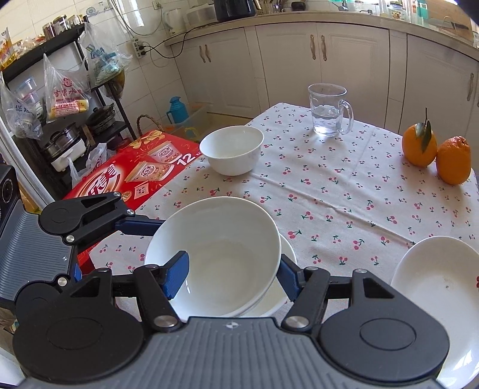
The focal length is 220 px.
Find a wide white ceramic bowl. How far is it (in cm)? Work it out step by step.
Position in the image: (220, 146)
Edges: (200, 150), (260, 150)
Size in the image = 260 - 200 = 60 px
True size ≈ 10.1 cm
Depth = focal length · true size / size in the image = 220 · 10.1 / 60 = 37.0 cm
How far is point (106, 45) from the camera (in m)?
0.803
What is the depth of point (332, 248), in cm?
25.2
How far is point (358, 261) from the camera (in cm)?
23.1
